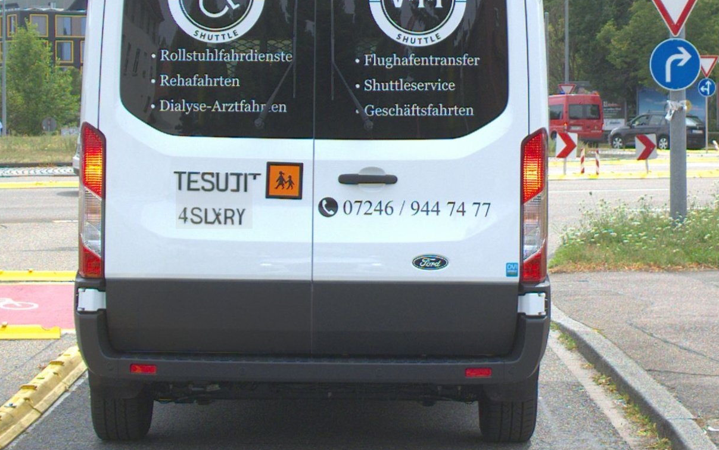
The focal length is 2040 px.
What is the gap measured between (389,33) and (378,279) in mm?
962

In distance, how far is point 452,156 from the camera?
7.97 metres

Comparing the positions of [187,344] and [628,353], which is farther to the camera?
[628,353]

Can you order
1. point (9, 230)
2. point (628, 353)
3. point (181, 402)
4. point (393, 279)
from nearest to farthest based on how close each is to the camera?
point (393, 279)
point (181, 402)
point (628, 353)
point (9, 230)

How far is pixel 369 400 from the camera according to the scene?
907 centimetres

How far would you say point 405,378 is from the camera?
7968 mm

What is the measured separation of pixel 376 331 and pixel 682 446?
6.65 feet

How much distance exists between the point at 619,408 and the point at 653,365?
106 cm

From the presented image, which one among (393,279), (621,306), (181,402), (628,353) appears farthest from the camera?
(621,306)

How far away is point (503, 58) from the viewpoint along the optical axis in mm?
8432

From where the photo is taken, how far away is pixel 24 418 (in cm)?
968

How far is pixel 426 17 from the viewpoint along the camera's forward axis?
8.12 metres

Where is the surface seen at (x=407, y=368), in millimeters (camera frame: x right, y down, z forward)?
(186, 553, 7963)

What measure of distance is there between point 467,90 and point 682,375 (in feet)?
11.9

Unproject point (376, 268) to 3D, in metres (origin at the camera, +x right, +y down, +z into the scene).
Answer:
(0.07, 0.17, 7.93)

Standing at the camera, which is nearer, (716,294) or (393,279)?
(393,279)

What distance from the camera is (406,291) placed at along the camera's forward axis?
7.94m

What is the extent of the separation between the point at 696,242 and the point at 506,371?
13.2 meters

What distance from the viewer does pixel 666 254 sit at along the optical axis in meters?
20.2

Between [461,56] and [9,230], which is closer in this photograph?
[461,56]

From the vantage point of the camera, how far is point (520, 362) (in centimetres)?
804

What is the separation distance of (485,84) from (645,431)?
2369mm

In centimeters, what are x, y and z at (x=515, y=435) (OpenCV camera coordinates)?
(68, 91, 885)
